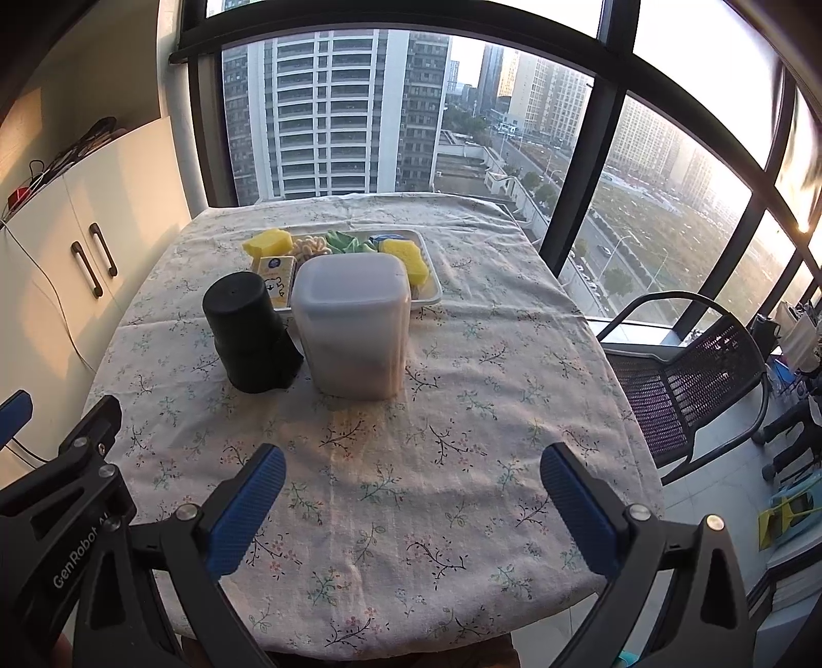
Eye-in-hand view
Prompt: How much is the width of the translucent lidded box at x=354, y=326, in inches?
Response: 3.9 inches.

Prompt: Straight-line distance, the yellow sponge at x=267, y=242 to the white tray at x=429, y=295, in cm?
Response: 25.4 centimeters.

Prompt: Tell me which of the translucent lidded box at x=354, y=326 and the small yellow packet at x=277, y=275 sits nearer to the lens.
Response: The translucent lidded box.

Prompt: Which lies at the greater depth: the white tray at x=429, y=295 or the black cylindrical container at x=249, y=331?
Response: The white tray.

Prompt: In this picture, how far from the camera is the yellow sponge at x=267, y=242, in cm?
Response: 41.2 centimeters.

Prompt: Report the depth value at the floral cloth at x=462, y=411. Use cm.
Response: 34.2 centimeters.

